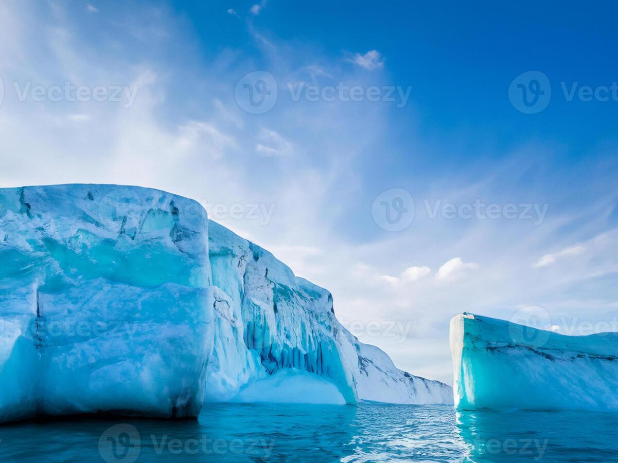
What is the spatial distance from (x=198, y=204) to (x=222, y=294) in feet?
21.7

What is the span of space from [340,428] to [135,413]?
4256mm

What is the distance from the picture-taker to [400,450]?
5939 mm

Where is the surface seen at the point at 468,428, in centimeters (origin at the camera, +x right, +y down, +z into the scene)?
(365, 455, 983)

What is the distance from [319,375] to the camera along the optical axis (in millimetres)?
21922

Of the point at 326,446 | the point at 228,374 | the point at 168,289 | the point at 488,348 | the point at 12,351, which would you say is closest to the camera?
the point at 326,446

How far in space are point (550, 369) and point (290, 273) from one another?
1309cm

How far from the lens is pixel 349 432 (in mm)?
8066

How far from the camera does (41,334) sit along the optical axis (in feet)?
27.4

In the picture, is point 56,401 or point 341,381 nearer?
point 56,401

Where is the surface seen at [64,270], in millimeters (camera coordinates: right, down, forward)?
(-5794, 915, 9641)

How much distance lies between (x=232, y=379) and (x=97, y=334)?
8.55m

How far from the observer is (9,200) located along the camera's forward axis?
9.63 meters

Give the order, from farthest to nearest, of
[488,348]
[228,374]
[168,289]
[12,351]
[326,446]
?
1. [488,348]
2. [228,374]
3. [168,289]
4. [12,351]
5. [326,446]

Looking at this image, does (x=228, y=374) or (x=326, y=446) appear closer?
(x=326, y=446)

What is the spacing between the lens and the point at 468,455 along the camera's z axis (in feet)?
18.8

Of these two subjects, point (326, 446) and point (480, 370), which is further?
point (480, 370)

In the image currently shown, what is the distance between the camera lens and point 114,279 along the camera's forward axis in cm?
984

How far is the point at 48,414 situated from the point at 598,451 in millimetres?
9700

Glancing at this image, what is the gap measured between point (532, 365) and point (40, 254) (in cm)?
1914

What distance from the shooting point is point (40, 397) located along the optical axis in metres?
8.11

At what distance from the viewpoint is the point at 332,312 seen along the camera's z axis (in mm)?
26747

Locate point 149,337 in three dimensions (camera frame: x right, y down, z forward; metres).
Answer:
(-3.27, 2.19, 8.46)
